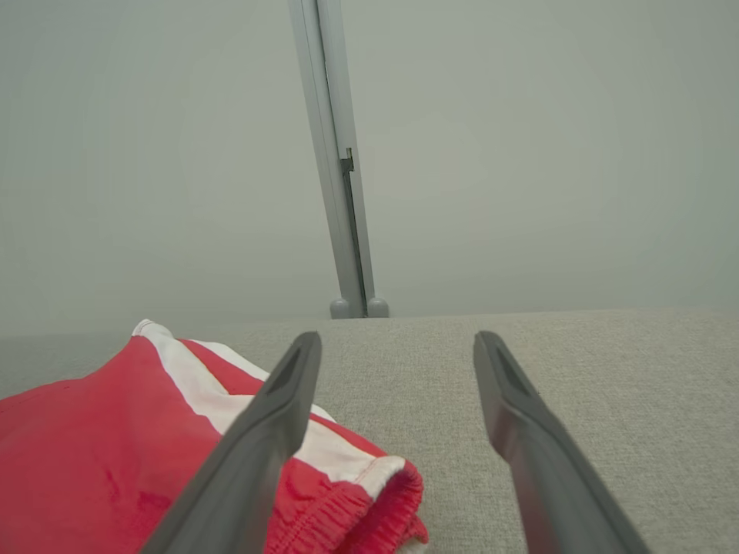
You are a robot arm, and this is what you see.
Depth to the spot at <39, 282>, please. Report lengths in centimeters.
81.9 cm.
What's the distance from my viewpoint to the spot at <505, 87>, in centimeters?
55.1 cm from the camera.
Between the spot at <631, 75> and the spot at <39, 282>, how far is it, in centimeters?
It comes to 113.7 cm.
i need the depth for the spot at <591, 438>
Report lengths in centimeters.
Roughly 20.4 cm.
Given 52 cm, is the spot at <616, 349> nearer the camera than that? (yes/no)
yes
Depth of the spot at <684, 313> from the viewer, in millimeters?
I'd estimate 333 mm.
